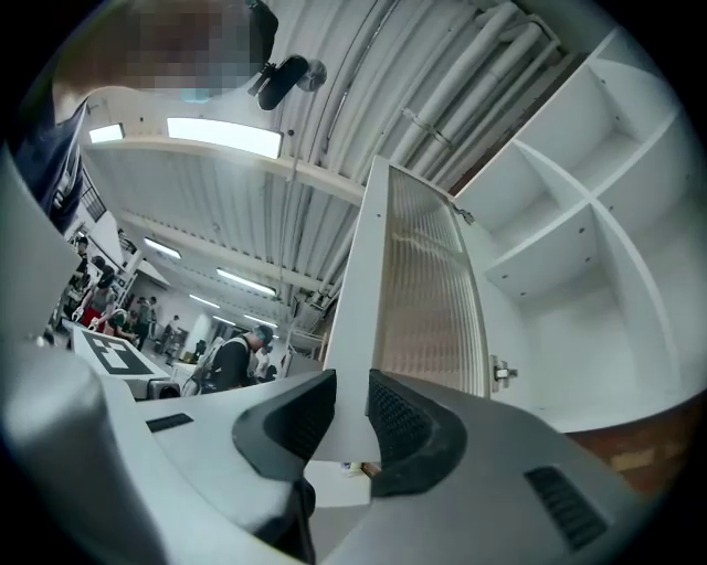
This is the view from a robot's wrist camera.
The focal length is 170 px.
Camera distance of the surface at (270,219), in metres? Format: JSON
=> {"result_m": 1.951}
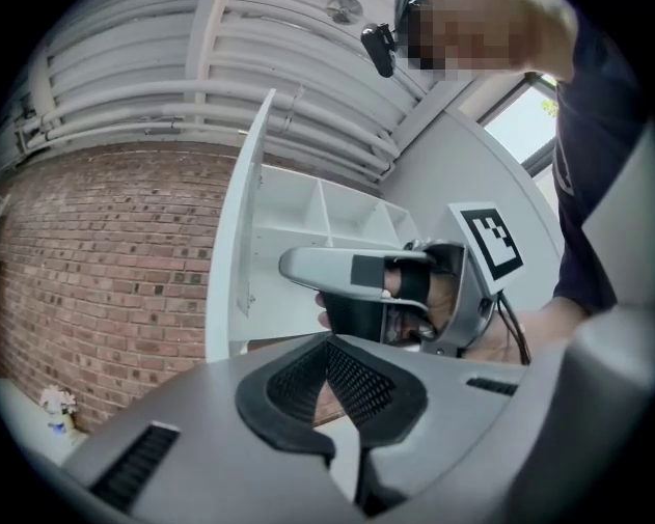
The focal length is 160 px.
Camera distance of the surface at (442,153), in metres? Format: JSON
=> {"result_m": 1.002}
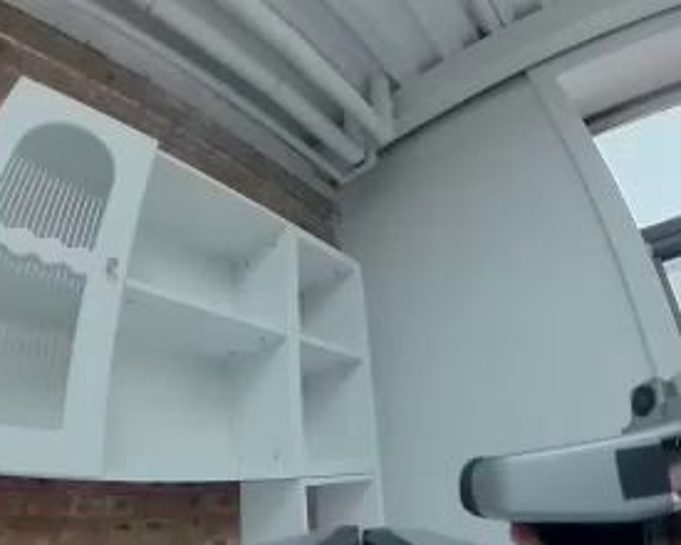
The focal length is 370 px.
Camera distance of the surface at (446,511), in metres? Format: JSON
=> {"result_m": 0.995}
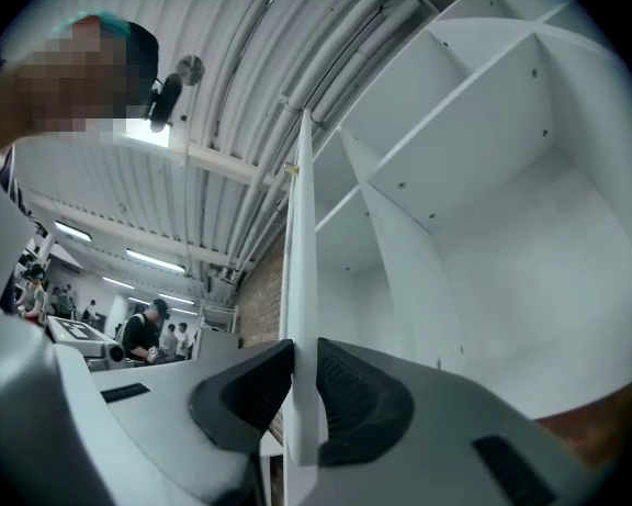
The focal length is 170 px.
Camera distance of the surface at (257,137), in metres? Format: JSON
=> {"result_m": 1.249}
